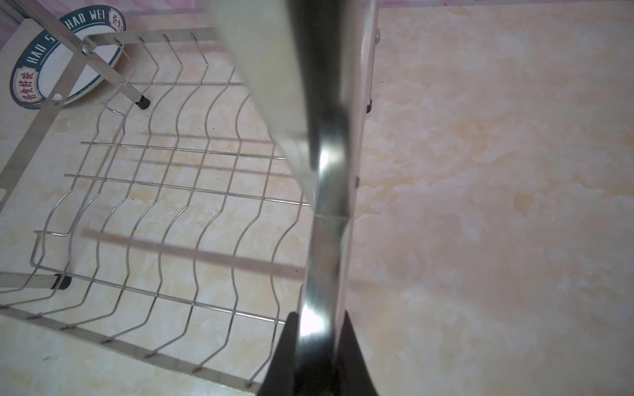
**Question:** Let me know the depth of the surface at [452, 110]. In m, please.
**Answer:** 0.240 m

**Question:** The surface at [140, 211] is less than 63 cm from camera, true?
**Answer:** yes

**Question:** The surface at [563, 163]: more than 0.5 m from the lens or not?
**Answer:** no

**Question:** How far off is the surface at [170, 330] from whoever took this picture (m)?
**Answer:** 0.214 m

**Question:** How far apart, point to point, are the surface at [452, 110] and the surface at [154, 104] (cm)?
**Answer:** 38.4 cm

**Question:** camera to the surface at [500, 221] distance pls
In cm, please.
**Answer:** 19.9 cm

